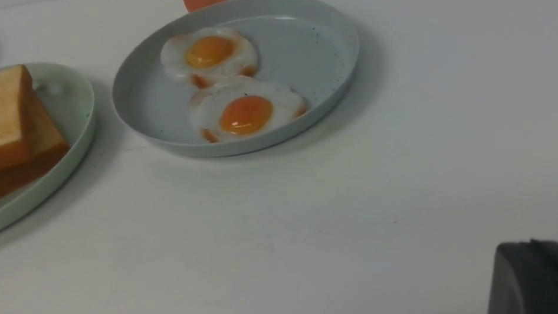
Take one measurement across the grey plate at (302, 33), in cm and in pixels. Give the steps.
Physical span ≈ 18.0 cm
Edge pixels: (114, 107), (358, 46)
Span in the image = √((358 − 114)² + (107 − 46)²) = 252 px
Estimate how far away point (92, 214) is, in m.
0.335
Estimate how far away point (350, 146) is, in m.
0.339
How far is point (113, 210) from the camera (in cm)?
33.4
